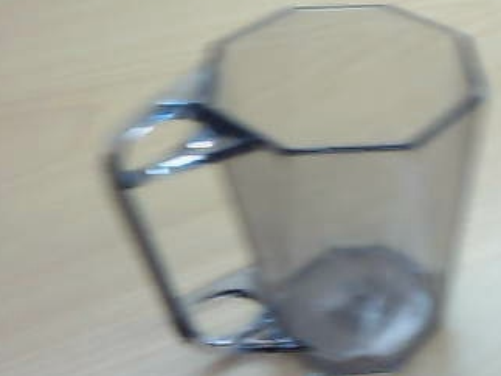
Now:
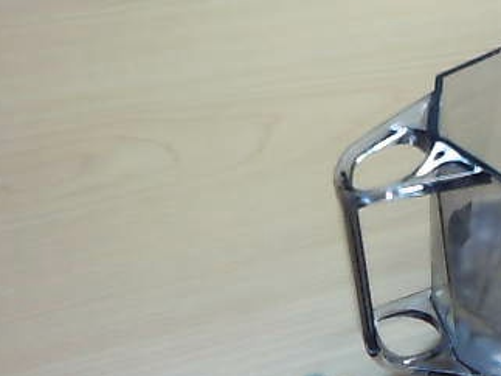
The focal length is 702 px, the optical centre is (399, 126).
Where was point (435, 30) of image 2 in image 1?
[267, 3]
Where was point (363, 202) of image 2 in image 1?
[132, 183]
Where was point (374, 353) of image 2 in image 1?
[189, 340]
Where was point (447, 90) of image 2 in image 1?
[228, 59]
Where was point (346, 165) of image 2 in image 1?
[117, 146]
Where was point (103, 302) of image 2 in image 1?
out of view
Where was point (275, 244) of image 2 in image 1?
[92, 240]
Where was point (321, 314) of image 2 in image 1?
[143, 306]
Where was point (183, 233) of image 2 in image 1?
out of view
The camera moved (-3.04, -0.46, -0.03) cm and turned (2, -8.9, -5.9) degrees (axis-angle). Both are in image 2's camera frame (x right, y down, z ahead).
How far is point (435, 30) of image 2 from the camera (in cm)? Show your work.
Same point in image 1: (267, 3)
Lens distortion: small
With the camera's turn undone = (267, 3) rotated by (-2, 8.9, 5.9) degrees = (390, 23)
Disparity in x = 390 - 435 = -45 px
Pixels from centre = 390 - 399 = -9 px
Depth = (focal length * move right - pixels from centre * move ahead) / disparity = (702 * (-3.04) - (-9) * (-0.03)) / (-45) = (-2134.08 - 0.27) / (-45) = -2134.35 / (-45) = 47.4 cm
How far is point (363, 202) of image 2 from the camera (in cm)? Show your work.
Same point in image 1: (132, 183)
Lens distortion: small
With the camera's turn undone = (132, 183) rotated by (-2, 8.9, 5.9) degrees = (245, 183)
Disparity in x = 245 - 363 = -118 px
Pixels from centre = 245 - 399 = -154 px
Depth = (focal length * move right - pixels from centre * move ahead) / disparity = (702 * (-3.04) - (-154) * (-0.03)) / (-118) = (-2134.08 - 4.62) / (-118) = -2138.7 / (-118) = 18.1 cm
